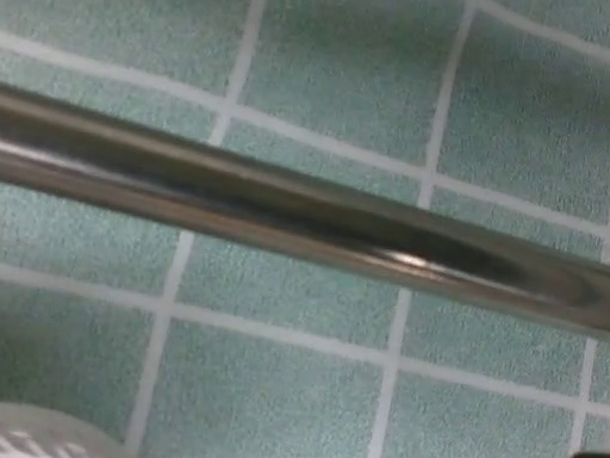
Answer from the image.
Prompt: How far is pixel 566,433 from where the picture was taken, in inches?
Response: 9.1 in

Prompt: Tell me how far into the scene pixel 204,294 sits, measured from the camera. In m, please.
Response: 0.207 m

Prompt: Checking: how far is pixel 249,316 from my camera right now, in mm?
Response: 210 mm

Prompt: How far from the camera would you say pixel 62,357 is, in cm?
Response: 19.7 cm

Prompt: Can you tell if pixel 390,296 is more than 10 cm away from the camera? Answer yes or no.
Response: yes

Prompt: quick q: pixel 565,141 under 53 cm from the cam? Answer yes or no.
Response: yes

